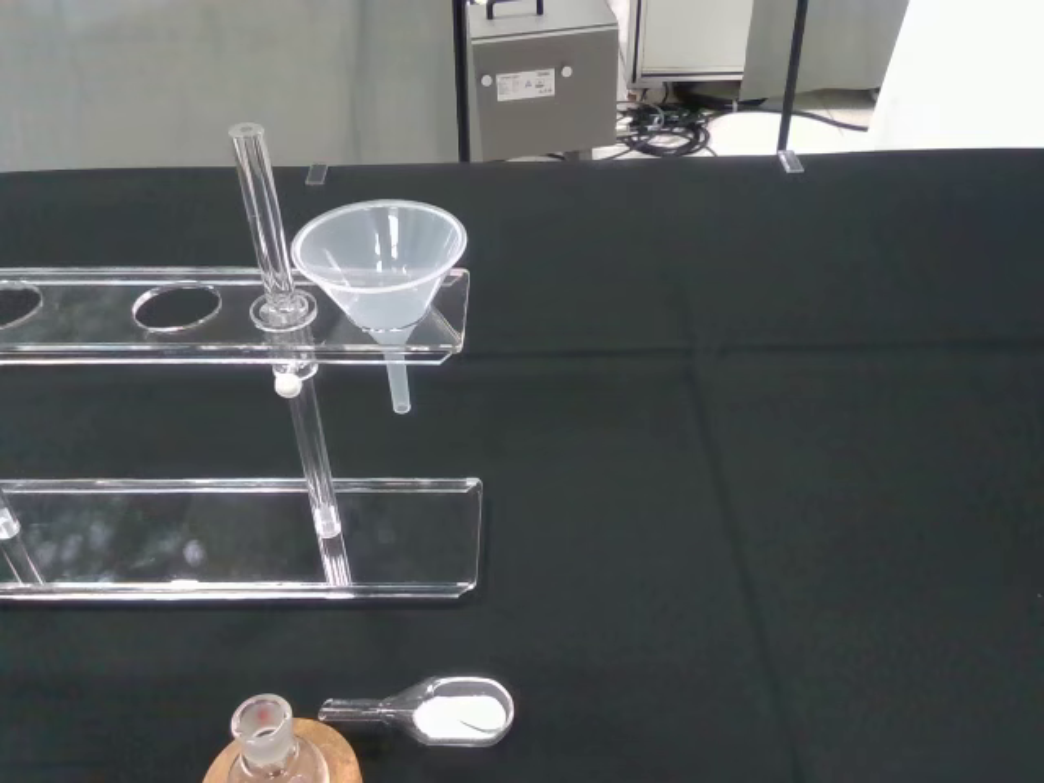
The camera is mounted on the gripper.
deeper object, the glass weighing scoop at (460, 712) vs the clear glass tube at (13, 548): the clear glass tube
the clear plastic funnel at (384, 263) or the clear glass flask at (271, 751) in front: the clear glass flask
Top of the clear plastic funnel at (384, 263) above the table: 8.9 in
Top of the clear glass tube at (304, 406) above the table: 4.7 in
